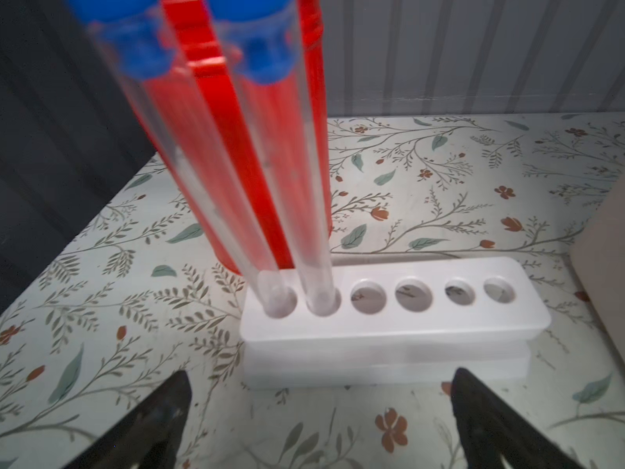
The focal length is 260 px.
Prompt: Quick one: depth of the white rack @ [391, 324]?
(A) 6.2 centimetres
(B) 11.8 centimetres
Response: (B)

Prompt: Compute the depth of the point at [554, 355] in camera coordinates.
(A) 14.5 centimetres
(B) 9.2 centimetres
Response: (A)

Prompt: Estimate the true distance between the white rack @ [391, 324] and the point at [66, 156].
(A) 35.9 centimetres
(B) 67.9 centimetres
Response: (A)

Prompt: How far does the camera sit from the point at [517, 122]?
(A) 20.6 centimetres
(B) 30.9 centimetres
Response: (B)

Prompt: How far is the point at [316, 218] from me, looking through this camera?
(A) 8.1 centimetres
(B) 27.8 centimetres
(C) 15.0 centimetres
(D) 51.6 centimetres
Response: (A)

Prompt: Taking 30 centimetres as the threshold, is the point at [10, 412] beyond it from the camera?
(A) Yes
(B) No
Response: (B)

